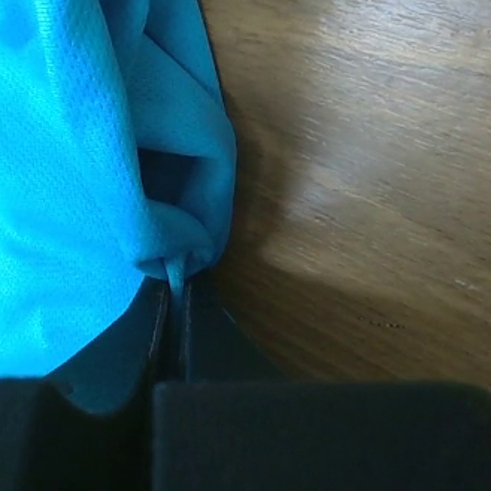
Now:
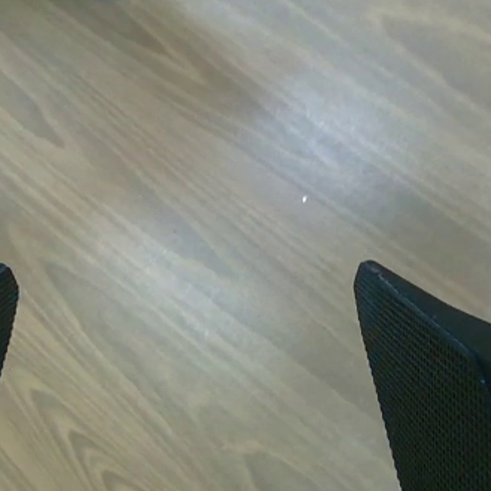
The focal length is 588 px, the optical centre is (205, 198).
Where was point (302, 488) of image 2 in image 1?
out of view
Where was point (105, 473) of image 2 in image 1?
out of view
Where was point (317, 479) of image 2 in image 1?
out of view
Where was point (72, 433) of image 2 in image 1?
out of view
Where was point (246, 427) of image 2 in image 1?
out of view
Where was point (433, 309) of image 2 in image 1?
on the gripper
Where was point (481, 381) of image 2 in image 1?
on the gripper
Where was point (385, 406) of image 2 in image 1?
on the gripper
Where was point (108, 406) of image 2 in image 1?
out of view
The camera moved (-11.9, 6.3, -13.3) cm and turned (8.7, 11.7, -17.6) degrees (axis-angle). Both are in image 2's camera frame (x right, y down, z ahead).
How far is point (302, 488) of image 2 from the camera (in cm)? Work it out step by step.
Same point in image 1: out of view, so can't triangulate
Estimated depth ≈ 27.9 cm
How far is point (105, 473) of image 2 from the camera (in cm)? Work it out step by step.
Same point in image 1: out of view, so can't triangulate
Estimated depth ≈ 32.5 cm
